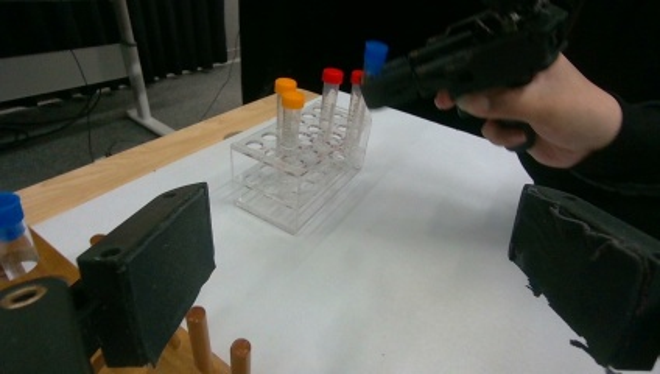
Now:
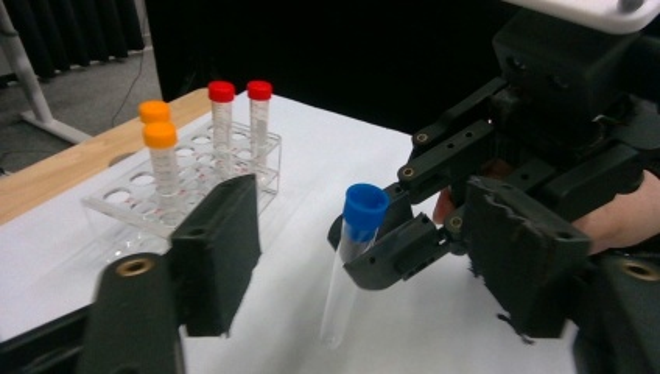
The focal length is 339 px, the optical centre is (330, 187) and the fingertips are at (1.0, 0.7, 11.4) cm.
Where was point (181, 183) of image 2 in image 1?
[299, 141]
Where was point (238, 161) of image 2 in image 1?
[338, 133]
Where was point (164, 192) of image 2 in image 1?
[287, 146]
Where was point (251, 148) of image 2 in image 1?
[347, 125]
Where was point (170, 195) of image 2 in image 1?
[290, 148]
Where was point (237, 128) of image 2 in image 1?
[337, 110]
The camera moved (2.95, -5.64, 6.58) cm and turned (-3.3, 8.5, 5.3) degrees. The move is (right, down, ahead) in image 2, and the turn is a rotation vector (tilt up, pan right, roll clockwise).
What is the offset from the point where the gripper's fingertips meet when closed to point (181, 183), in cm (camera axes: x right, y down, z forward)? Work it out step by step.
In image 1: (299, 141)
Lens distortion: small
Without the rotation = (299, 141) rotated by (3.3, -8.5, -5.3) degrees = (241, 125)
Disparity in x = 241 − 181 = 60 px
Pixels from centre = 241 − 330 = -89 px
Depth = (focal length × move right − pixels from centre × move ahead) / disparity = (339 × 2.95 − (-89) × 6.58) / 60 = (1000.05 − (-585.62)) / 60 = 1585.67 / 60 = 26.4 cm
Right of the camera = (x − centre x) × depth / focal length = (181 − 330) × 26.4 / 339 = -11.6 cm
Down from the camera = (y − centre y) × depth / focal length = (183 − 187) × 26.4 / 339 = -0.3 cm
Offset = (right, down, depth) − fingertips = (-11.6, -0.3, 26.4) − (1.0, 0.7, 11.4) = (-12.6, -1.0, 15.0) cm
Between the fingers? no
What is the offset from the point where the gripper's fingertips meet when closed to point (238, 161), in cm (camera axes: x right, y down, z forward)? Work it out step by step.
In image 1: (338, 133)
Lens distortion: small
Without the rotation = (338, 133) rotated by (3.3, -8.5, -5.3) degrees = (281, 114)
Disparity in y = 114 − 161 = -47 px
Pixels from centre = 114 − 187 = -73 px
Depth = (focal length × move down − pixels from centre × move ahead) / disparity = (339 × (-5.64) − (-73) × 6.58) / (-47) = (-1911.96 − (-480.34)) / (-47) = -1431.62 / (-47) = 30.5 cm
Right of the camera = (x − centre x) × depth / focal length = (238 − 330) × 30.5 / 339 = -8.3 cm
Down from the camera = (y − centre y) × depth / focal length = (161 − 187) × 30.5 / 339 = -2.3 cm
Offset = (right, down, depth) − fingertips = (-8.3, -2.3, 30.5) − (1.0, 0.7, 11.4) = (-9.3, -3.0, 19.1) cm
Between the fingers? no
